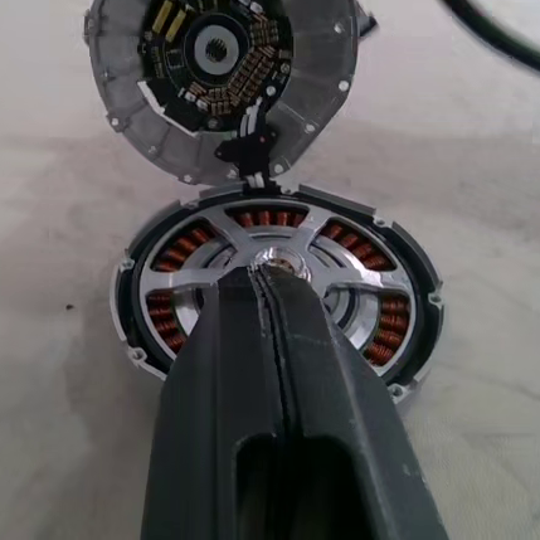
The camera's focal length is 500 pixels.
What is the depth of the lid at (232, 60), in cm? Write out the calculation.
Real span ≈ 8.2 cm
Edge pixels: (92, 60), (355, 60)
Apparent span = 355 - 92 = 263 px
Distance from the camera = focal length · real span / apparent span = 500 · 8.2 / 263 = 15.6 cm
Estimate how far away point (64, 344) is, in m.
0.16
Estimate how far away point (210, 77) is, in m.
0.16
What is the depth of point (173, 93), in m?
0.17
